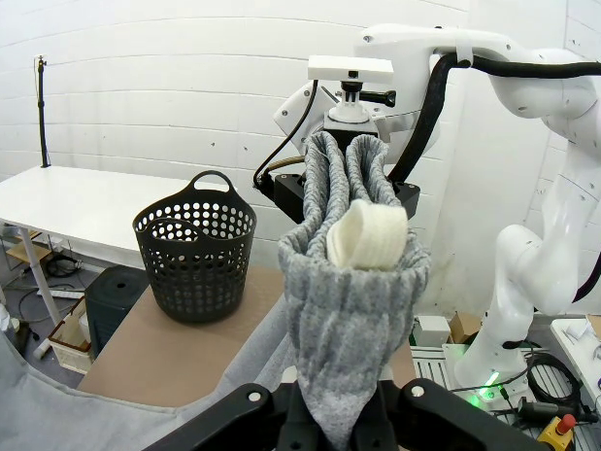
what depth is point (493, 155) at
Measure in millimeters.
about 1540 mm
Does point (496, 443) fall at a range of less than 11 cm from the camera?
yes
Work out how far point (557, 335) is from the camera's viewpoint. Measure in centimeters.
about 83.3 cm
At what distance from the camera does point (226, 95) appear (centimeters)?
about 159.5 cm
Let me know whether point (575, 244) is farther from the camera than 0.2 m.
yes
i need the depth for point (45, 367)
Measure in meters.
about 1.297 m
